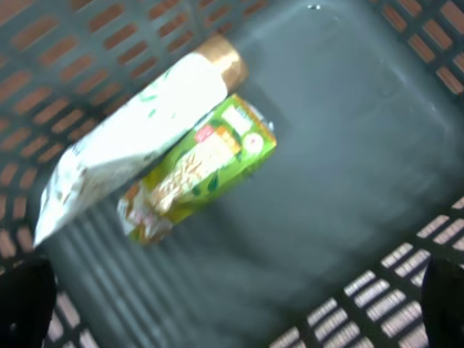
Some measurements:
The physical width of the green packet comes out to 5.1 cm.
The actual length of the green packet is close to 14.0 cm.
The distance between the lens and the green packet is 27.5 cm.
